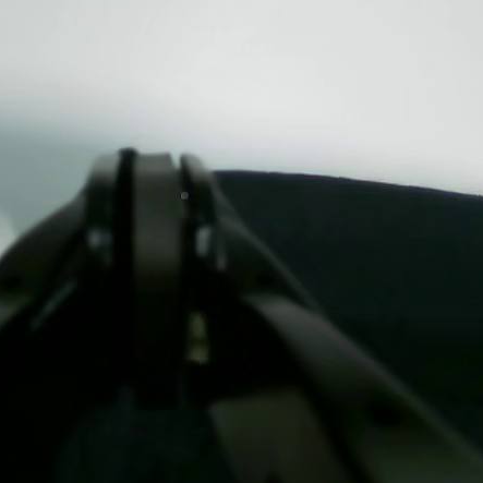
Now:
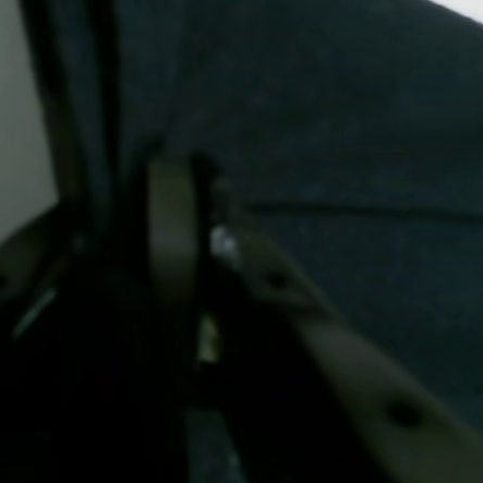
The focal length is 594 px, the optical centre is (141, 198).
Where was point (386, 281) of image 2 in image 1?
[281, 209]
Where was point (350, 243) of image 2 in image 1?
[253, 191]
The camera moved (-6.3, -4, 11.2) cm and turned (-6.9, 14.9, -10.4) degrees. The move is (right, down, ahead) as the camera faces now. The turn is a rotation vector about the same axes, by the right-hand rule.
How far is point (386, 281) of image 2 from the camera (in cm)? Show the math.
Same point in image 1: (281, 209)
Lens distortion: small
Without the rotation = (281, 209) rotated by (6.9, -14.9, 10.4) degrees = (127, 149)
Parallax in x = 127 - 386 = -259 px
Pixels from centre = 127 - 141 = -14 px
Depth = (focal length · move right - pixels from centre · move ahead) / parallax = (594 · (-6.3) - (-14) · 11.2) / (-259) = (-3742.2 - (-156.8)) / (-259) = -3585.4 / (-259) = 13.8 cm
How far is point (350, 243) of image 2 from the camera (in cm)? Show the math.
Same point in image 1: (253, 191)
Lens distortion: small
Without the rotation = (253, 191) rotated by (6.9, -14.9, 10.4) degrees = (104, 126)
Parallax in x = 104 - 350 = -246 px
Pixels from centre = 104 - 141 = -37 px
Depth = (focal length · move right - pixels from centre · move ahead) / parallax = (594 · (-6.3) - (-37) · 11.2) / (-246) = (-3742.2 - (-414.4)) / (-246) = -3327.8 / (-246) = 13.5 cm
